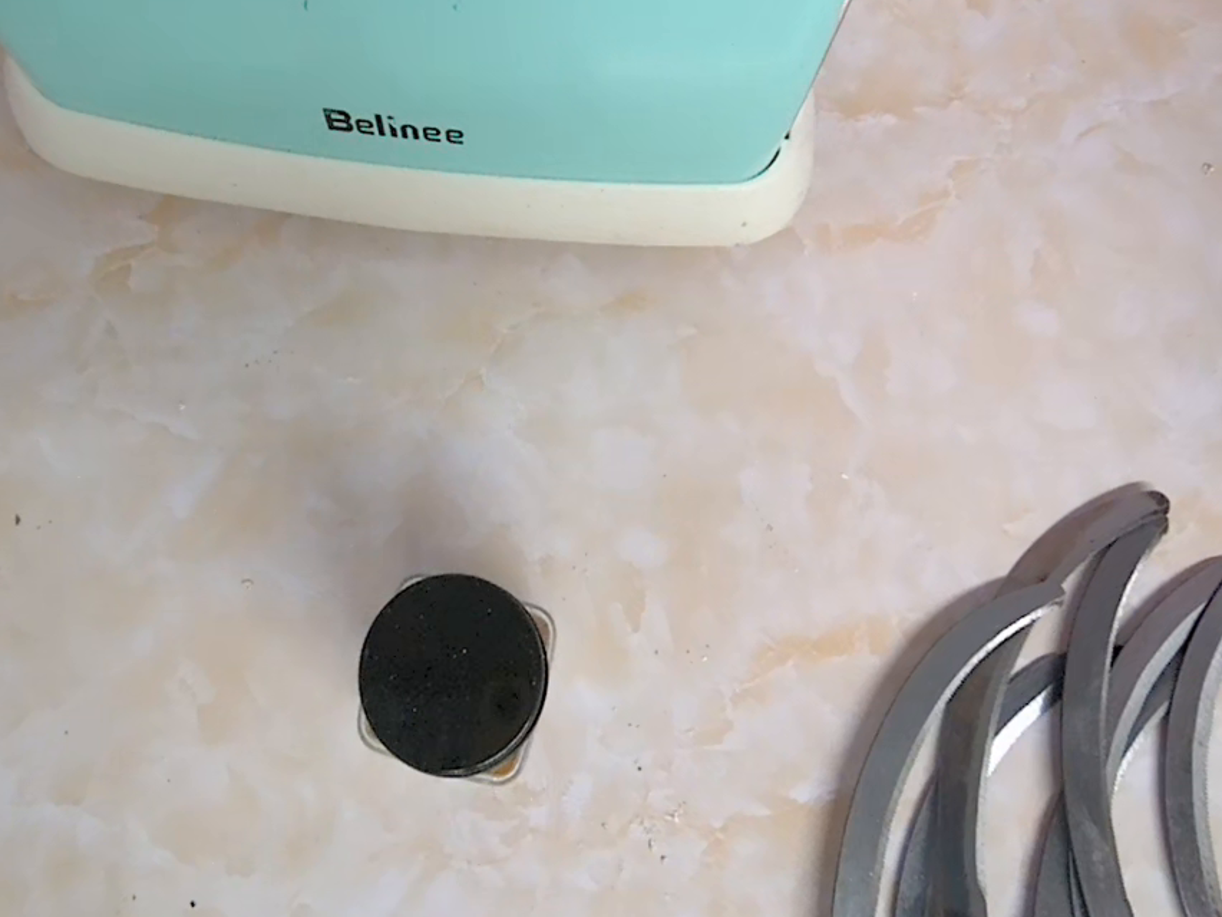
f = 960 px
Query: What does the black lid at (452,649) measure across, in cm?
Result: 4.1 cm wide.
